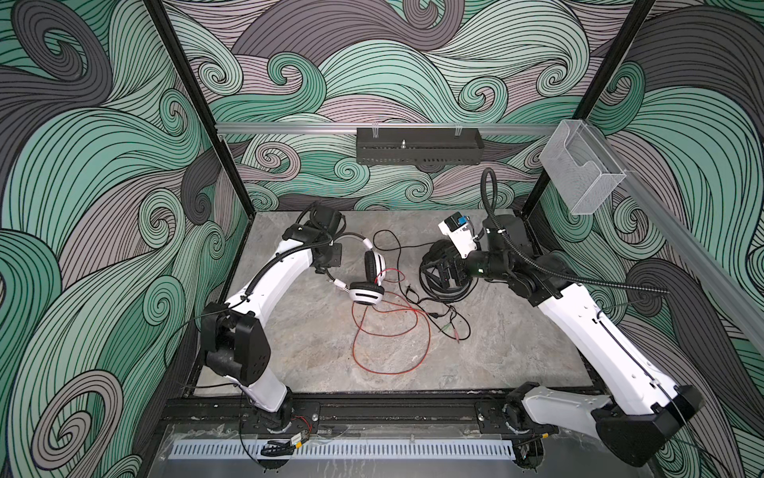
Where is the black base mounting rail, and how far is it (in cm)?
(316, 413), 75.0 cm
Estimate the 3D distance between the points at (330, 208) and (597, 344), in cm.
54.7
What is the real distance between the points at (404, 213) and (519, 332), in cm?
62.1
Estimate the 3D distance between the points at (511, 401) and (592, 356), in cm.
31.3
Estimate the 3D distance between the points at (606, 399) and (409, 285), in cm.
60.0
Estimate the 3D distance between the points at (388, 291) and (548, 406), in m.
0.545
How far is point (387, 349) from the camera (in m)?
0.869
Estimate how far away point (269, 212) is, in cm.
125.9
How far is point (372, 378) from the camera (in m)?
0.818
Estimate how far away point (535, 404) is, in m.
0.609
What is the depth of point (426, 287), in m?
0.981
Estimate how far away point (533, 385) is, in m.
0.664
